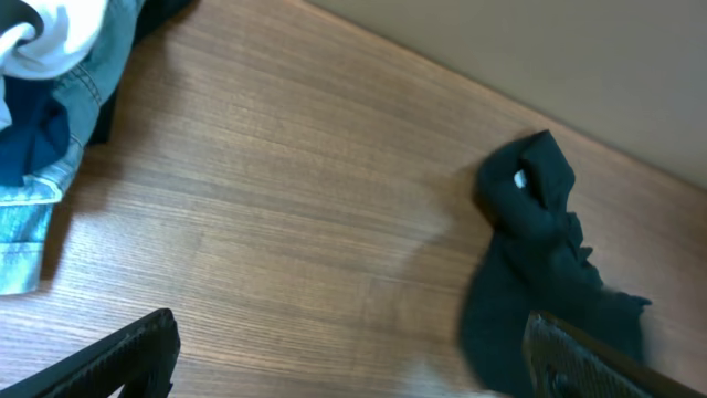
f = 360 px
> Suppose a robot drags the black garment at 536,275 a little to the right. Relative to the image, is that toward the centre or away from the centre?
Away from the centre.
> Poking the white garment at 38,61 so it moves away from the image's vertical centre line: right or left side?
Right.
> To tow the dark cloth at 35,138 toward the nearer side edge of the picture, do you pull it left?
Yes.
